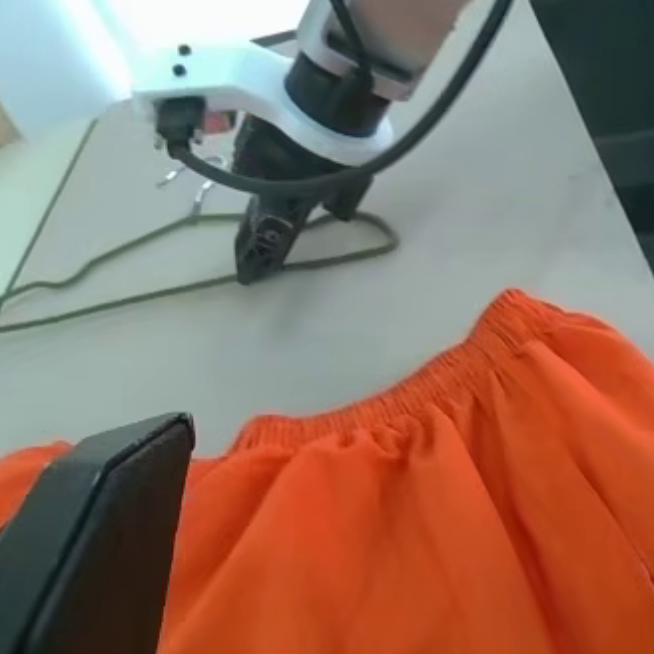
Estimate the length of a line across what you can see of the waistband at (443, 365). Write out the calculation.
True size ≈ 12.1 cm
Opposite edges: (286, 446), (556, 309)
Apparent size = √((556 - 286)² + (446 - 309)²) = 303 px
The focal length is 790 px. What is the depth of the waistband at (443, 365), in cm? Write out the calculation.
Distance = focal length × true size / apparent size = 790 × 12.1 / 303 = 31.5 cm
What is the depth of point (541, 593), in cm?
23.1
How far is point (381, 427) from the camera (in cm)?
30.1
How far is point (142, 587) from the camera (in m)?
0.083
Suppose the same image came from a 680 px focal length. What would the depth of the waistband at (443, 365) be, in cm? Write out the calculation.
Distance = focal length × true size / apparent size = 680 × 12.1 / 303 = 27.2 cm
